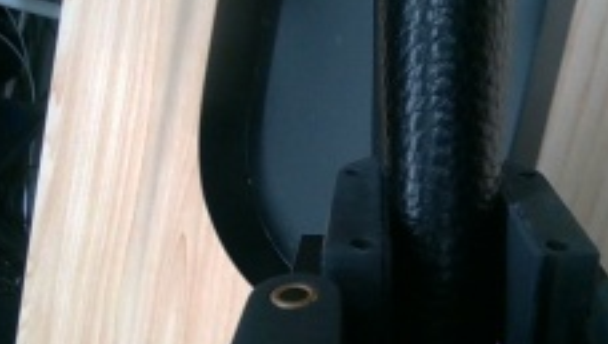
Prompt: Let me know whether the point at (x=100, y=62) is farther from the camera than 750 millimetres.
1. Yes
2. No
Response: 2

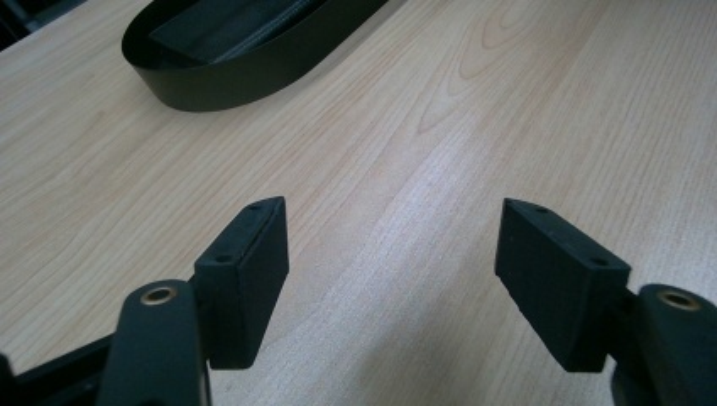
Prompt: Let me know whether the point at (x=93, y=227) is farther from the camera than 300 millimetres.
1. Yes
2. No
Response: 2

